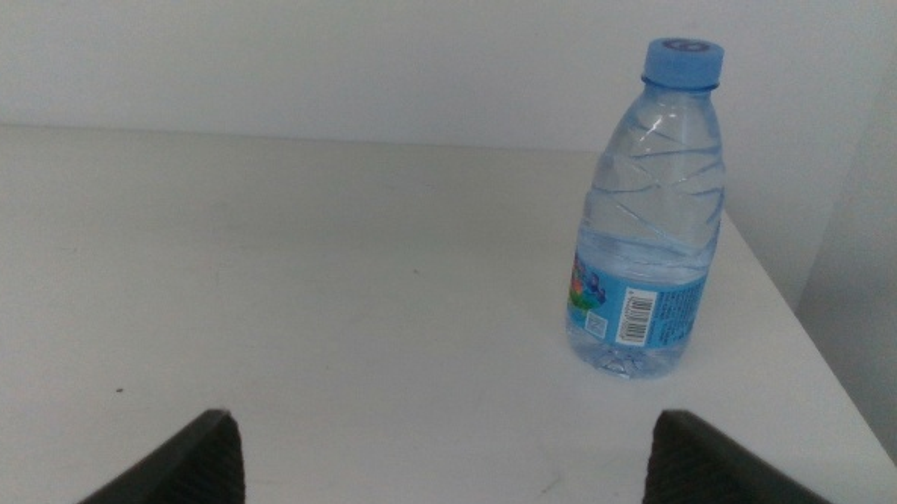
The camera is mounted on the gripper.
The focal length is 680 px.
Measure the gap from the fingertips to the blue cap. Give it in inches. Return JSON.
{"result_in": 9.1}
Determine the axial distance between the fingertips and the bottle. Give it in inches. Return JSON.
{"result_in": 8.1}
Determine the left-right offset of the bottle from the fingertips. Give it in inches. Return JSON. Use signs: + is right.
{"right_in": 4.0}
